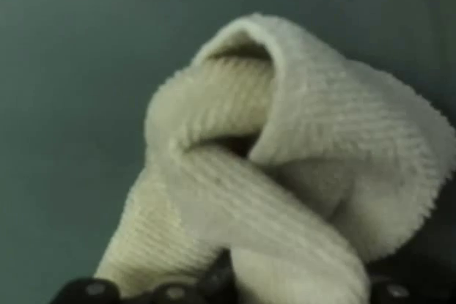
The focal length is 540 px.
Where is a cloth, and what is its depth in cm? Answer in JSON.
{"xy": [303, 154], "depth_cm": 12.6}
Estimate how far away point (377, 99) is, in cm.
12.3
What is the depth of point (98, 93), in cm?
16.5
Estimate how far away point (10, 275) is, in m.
0.194
